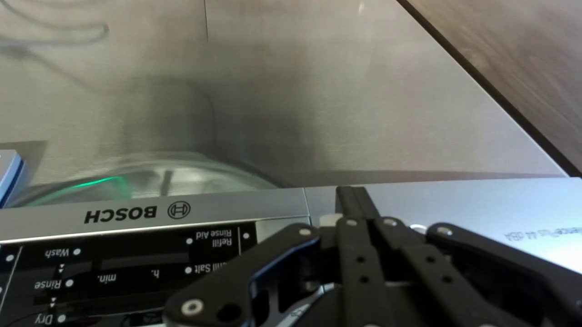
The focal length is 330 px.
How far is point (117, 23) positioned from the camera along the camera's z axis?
36.1 centimetres

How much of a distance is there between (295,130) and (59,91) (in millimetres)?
194

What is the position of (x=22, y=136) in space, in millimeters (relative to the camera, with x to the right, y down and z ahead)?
(-186, -20, 230)

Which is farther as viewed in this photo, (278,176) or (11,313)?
(278,176)

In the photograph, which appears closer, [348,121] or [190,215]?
[190,215]

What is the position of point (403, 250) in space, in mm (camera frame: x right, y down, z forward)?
(34, 26, 102)

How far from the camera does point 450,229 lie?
4.70 inches

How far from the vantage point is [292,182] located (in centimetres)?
21.9

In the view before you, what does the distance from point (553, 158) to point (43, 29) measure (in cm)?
48.4

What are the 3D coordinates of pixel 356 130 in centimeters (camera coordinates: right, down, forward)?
(4.9, -2.7, 26.2)

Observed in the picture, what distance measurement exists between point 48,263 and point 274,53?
26.2cm

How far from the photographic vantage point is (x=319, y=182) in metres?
0.221

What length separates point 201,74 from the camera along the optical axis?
11.92 inches

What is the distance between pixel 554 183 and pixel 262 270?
23.4cm

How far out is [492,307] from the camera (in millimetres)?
77

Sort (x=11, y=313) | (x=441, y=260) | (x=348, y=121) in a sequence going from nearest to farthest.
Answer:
(x=441, y=260)
(x=11, y=313)
(x=348, y=121)

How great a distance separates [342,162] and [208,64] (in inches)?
6.63

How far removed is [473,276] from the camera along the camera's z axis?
0.364 ft

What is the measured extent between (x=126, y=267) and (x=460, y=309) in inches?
5.66

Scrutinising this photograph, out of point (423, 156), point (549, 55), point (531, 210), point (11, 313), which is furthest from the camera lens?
point (549, 55)

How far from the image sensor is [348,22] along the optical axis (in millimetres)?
407

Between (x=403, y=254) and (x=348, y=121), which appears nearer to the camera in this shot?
(x=403, y=254)

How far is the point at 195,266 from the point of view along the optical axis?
161 millimetres
